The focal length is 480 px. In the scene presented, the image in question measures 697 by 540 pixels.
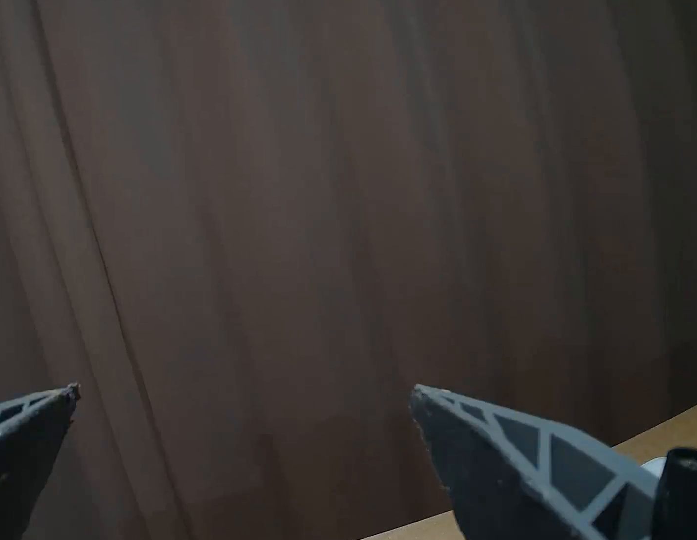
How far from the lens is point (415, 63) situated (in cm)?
81.9

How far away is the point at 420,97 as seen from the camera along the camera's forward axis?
0.828 meters

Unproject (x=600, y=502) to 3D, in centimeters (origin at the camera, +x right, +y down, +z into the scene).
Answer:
(3.8, 3.4, 7.1)

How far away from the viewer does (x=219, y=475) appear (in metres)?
0.849

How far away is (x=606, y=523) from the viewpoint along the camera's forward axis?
0.234ft

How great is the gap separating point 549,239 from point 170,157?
0.696 metres

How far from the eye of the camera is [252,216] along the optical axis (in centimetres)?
79.2

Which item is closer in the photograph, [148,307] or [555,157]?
[148,307]

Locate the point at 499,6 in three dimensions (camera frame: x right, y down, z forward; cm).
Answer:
(27.6, -46.4, 84.5)

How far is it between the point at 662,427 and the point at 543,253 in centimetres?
57.3

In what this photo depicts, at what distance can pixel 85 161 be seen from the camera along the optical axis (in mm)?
719

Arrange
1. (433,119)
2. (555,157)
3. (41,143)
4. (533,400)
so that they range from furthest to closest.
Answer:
1. (533,400)
2. (555,157)
3. (433,119)
4. (41,143)

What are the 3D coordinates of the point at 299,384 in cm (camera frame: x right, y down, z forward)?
(-8.1, 20.7, 85.9)

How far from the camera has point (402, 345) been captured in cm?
89.2

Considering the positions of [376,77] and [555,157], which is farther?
[555,157]

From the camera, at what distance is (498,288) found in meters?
0.918

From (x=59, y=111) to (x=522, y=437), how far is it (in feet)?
2.801

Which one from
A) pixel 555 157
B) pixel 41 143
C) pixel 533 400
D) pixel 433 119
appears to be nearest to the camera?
pixel 41 143

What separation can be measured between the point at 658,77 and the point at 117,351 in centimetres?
116.3

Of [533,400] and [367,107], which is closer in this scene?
[367,107]

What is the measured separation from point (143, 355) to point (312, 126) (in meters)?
0.490

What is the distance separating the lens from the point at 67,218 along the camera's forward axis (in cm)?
72.2

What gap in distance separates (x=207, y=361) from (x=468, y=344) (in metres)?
0.477
